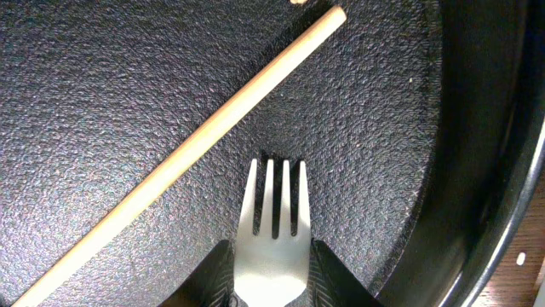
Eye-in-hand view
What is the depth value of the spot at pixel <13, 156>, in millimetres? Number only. 94
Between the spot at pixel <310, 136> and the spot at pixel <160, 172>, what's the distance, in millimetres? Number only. 51
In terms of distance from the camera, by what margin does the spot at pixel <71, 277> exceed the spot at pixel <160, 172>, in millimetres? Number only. 28
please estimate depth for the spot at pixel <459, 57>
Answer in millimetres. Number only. 73
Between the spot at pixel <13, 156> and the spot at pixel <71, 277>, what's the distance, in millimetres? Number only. 60
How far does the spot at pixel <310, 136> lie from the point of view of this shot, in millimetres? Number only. 86
